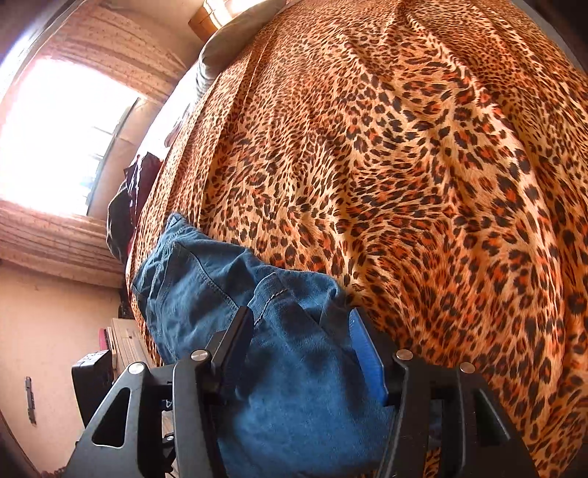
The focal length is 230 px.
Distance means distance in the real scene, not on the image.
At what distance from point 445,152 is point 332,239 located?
12.6 centimetres

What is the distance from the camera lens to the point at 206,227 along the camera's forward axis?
0.995 feet

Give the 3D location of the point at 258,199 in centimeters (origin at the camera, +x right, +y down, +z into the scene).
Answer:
(-4.9, -6.3, 25.8)

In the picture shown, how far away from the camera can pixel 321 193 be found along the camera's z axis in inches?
8.17

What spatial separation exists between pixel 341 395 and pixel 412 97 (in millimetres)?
259

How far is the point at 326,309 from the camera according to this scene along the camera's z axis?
5.86 inches

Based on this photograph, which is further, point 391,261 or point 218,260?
point 218,260

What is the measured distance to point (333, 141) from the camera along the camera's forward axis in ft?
0.70

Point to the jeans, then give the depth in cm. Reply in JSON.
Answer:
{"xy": [205, 279], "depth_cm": 22.9}

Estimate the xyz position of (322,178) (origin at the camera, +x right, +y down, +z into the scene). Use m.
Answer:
(0.021, -0.072, 0.211)

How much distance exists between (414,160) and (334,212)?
84mm

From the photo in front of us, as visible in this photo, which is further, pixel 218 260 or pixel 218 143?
pixel 218 143

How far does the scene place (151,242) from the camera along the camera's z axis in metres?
0.42

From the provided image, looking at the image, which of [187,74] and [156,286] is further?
[187,74]

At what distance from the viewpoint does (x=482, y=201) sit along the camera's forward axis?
127mm

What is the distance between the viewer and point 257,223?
0.25m

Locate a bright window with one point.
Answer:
(62, 140)

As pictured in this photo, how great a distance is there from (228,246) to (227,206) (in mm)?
77

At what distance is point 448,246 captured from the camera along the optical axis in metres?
0.14
